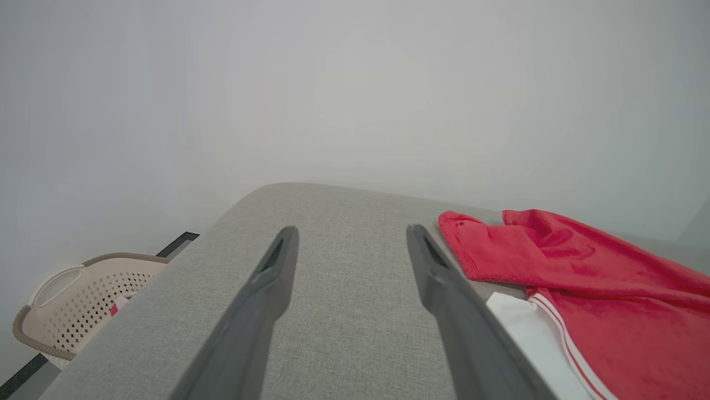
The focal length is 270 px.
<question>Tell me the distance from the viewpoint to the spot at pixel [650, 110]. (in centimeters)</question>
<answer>Approximately 52.6 cm</answer>
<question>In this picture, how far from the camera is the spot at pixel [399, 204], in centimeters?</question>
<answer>Approximately 46.7 cm</answer>
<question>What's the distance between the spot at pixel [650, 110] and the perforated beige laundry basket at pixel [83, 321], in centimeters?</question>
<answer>Approximately 125.4 cm</answer>
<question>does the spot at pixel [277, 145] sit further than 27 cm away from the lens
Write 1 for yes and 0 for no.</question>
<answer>1</answer>
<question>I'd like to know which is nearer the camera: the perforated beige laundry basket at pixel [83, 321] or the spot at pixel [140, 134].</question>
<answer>The perforated beige laundry basket at pixel [83, 321]</answer>
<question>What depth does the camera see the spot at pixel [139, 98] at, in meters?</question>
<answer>Approximately 0.613 m</answer>
